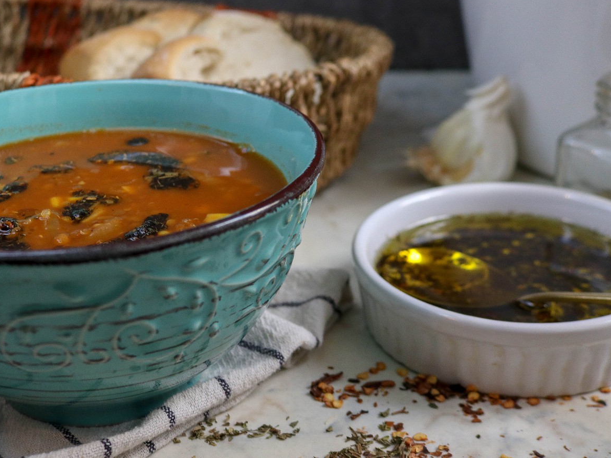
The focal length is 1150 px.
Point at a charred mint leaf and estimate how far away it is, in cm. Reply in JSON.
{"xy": [137, 159], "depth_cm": 34.2}
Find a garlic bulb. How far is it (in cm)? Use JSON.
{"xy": [472, 140], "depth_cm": 48.5}
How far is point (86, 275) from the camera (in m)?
0.269
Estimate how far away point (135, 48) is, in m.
0.513
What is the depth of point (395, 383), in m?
0.354
